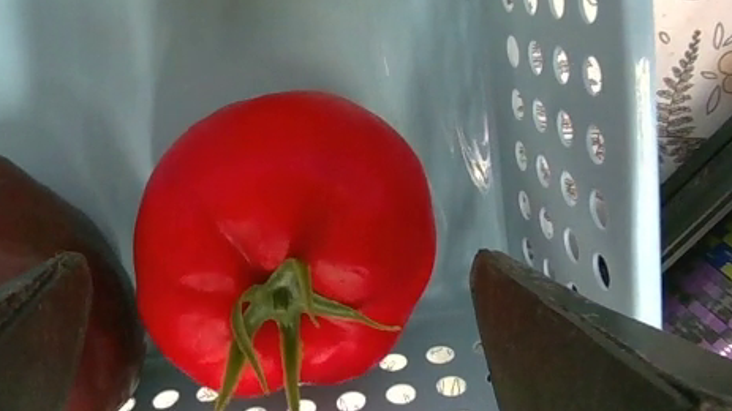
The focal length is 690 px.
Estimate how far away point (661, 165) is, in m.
0.217
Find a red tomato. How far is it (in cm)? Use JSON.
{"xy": [283, 239], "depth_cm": 15.8}
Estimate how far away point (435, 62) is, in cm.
20.7
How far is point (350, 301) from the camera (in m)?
0.163
